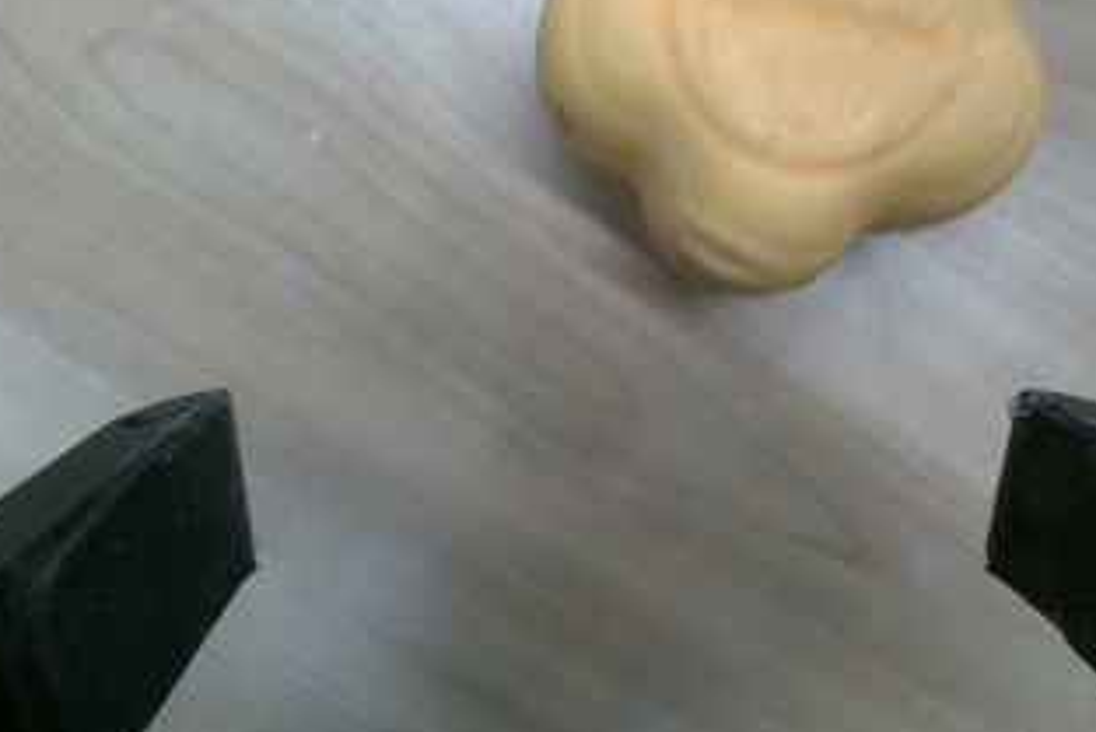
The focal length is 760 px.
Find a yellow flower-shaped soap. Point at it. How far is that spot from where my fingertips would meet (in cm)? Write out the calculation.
Where the fingertips would meet: pixel (636, 436), depth: about 11.2 cm
Yellow flower-shaped soap: pixel (810, 103), depth: about 8.8 cm
Forward = object depth - fingertip depth = 8.8 - 11.2 = -2.4 cm
Right of the fingertips: about 1.8 cm
Down from the fingertips: about -4.0 cm
Straight-line distance = sqrt(forward^2 + right^2 + down^2) = sqrt((-2.4)^2 + 1.8^2 + (-4.0)^2) = 5.0 cm
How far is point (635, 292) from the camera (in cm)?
12.5
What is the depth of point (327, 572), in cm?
13.2
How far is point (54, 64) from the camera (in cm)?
12.0
